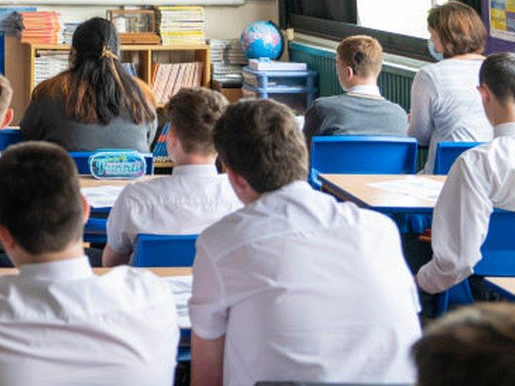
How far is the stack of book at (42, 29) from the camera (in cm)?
899.2
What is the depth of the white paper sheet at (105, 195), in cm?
473.4
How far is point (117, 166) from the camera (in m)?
5.152
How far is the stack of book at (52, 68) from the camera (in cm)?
913.3
